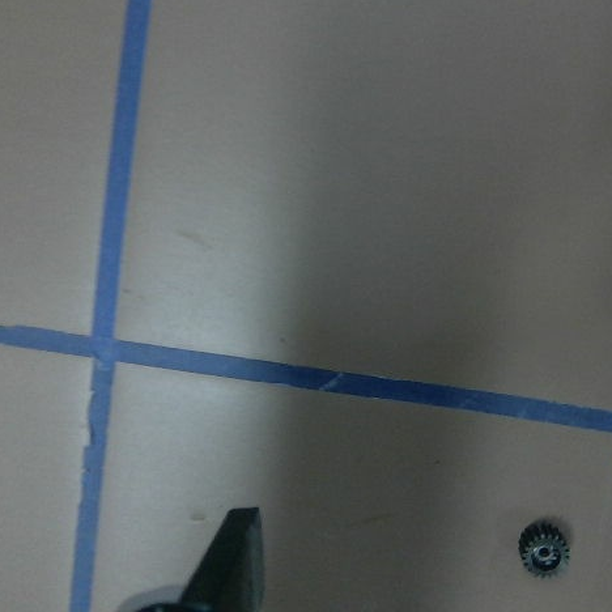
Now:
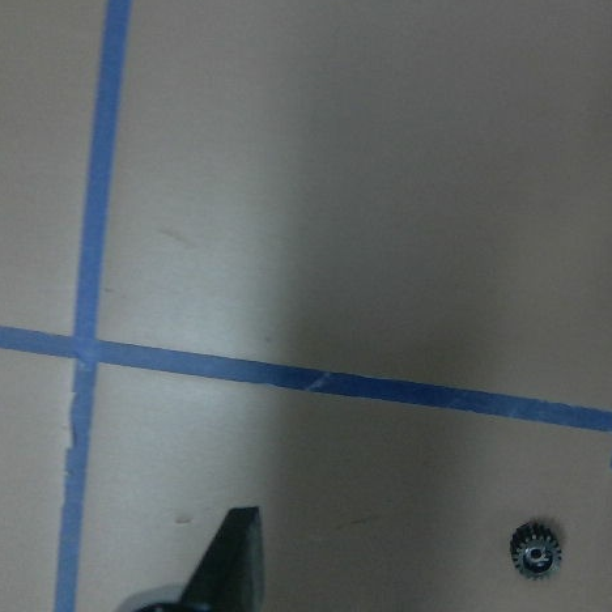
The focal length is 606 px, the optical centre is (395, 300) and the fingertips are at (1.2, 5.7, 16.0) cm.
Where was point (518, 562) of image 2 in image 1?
[526, 560]
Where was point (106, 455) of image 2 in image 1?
[122, 453]
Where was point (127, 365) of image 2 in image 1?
[145, 364]
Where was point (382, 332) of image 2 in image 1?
[394, 335]
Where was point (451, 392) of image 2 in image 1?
[461, 393]
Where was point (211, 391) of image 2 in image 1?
[227, 391]
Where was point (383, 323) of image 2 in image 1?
[396, 327]
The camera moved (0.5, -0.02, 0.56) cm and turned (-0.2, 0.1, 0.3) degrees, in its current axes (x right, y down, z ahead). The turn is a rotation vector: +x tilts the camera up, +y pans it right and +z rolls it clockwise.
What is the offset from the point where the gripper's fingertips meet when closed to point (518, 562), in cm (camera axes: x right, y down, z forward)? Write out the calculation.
Match in image 1: (526, 560)
Lens distortion: small
Corrected for the turn = (526, 560) rotated by (0.2, -0.1, -0.3) degrees = (526, 557)
Parallax in x = 526 - 518 = 8 px, too small to triangulate
Depth ~ 27.3 cm
Right of the camera = (x - centre x) * depth / focal length = (518 - 395) * 27.3 / 606 = 5.5 cm
Down from the camera = (y - centre y) * depth / focal length = (562 - 300) * 27.3 / 606 = 11.8 cm
Offset = (right, down, depth) - fingertips = (5.5, 11.8, 27.3) - (1.2, 5.7, 16.0) = (4.3, 6.1, 11.3) cm
Is that point where the fingertips would close? no
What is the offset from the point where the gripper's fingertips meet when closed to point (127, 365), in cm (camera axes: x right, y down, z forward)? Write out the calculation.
Match in image 1: (145, 364)
Lens distortion: small
Corrected for the turn = (145, 364) rotated by (0.2, -0.1, -0.3) degrees = (144, 363)
Parallax in x = 144 - 127 = 17 px
Pixels from centre = 144 - 395 = -251 px
Depth = (focal length * move right - pixels from centre * move ahead) / parallax = (606 * 0.5 - (-251) * 0.56) / 17 = (303 - (-140.56)) / 17 = 443.56 / 17 = 26.1 cm
Right of the camera = (x - centre x) * depth / focal length = (127 - 395) * 26.1 / 606 = -11.5 cm
Down from the camera = (y - centre y) * depth / focal length = (365 - 300) * 26.1 / 606 = 2.8 cm
Offset = (right, down, depth) - fingertips = (-11.5, 2.8, 26.1) - (1.2, 5.7, 16.0) = (-12.7, -2.9, 10.1) cm
Is that point where the fingertips would close? no
